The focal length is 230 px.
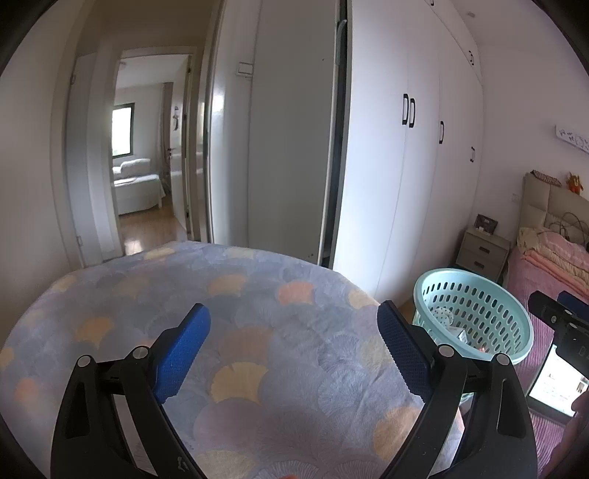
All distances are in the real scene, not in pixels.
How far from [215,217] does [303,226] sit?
1.628 ft

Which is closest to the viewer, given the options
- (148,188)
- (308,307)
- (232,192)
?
(308,307)

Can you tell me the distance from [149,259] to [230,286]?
0.165m

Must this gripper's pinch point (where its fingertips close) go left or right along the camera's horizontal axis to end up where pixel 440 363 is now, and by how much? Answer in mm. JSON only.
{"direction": "right", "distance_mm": 52}

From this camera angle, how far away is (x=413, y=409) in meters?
0.144

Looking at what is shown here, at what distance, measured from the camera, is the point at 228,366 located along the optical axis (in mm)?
187

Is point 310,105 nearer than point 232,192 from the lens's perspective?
Yes

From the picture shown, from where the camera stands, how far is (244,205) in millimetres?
1102

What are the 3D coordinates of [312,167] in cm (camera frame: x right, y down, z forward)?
(5.3, -22.8, 65.2)

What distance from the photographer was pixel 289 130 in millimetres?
711

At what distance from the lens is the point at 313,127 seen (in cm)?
60.6

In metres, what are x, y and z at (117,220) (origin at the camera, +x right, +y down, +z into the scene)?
(-1.847, -0.236, 1.831)

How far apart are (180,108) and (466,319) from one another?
2.799 metres

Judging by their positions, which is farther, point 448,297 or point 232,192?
point 232,192

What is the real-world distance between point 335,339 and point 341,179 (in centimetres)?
45.7

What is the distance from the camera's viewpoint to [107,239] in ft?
5.424

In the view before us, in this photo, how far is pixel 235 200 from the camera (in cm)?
106.5

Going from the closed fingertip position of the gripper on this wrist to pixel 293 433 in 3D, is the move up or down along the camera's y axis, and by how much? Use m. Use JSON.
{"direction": "down", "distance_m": 0.114}

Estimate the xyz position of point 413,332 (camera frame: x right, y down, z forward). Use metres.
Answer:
(0.048, 0.036, 0.077)

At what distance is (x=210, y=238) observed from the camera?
1.090 m

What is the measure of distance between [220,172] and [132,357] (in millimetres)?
1016

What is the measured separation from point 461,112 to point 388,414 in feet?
5.575

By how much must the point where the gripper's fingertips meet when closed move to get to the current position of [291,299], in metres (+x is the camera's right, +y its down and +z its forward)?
(-0.004, 0.038, 0.157)

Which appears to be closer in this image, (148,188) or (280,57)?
(280,57)

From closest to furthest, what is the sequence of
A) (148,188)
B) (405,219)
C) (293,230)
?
(293,230) < (405,219) < (148,188)

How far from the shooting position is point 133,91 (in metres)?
3.032

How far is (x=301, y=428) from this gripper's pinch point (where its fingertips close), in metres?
0.113
